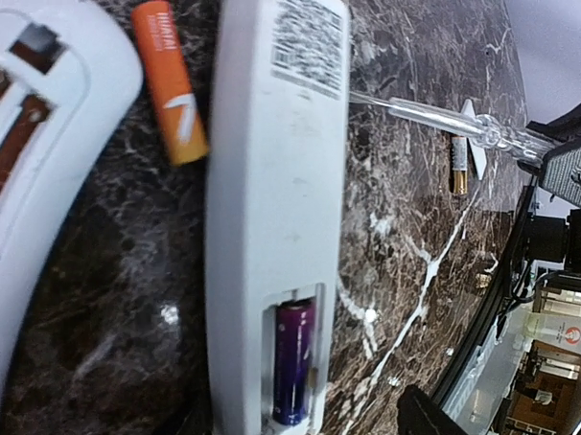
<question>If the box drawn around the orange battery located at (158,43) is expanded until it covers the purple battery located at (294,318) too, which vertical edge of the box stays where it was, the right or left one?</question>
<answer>Left</answer>
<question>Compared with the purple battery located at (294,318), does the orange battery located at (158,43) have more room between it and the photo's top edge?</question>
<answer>No</answer>
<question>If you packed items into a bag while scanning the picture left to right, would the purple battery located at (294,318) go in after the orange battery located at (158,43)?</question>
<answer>Yes</answer>
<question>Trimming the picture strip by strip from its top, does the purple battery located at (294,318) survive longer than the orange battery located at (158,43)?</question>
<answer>Yes</answer>
